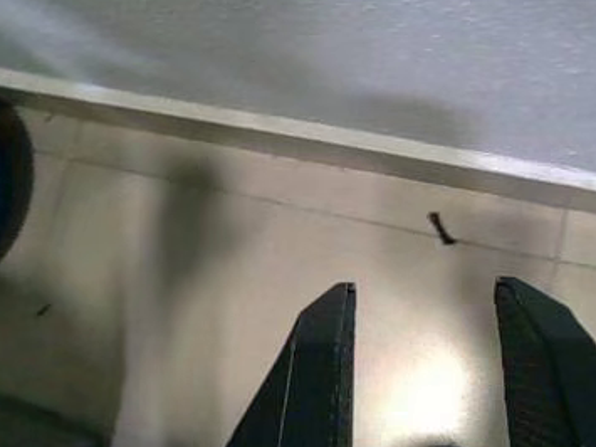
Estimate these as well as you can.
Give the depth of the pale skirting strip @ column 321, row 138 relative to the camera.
The depth of the pale skirting strip @ column 321, row 138 is 65.4 cm.

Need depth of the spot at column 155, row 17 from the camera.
From where the picture was taken, the spot at column 155, row 17 is about 49.8 cm away.

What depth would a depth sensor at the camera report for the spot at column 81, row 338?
The spot at column 81, row 338 is at a depth of 83.1 cm.

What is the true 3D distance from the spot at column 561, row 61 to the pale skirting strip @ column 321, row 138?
The estimated distance from the pale skirting strip @ column 321, row 138 to the spot at column 561, row 61 is 29.7 cm.

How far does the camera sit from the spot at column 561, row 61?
The spot at column 561, row 61 has a depth from the camera of 38.9 cm.

